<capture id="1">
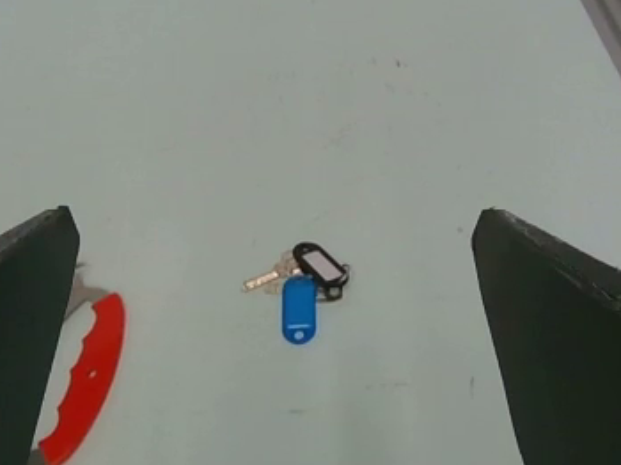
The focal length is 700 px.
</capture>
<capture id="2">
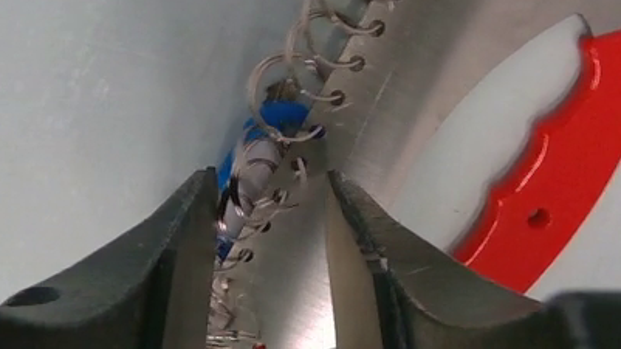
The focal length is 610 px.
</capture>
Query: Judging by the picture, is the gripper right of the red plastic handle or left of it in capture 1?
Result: right
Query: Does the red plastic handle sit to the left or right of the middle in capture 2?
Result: right
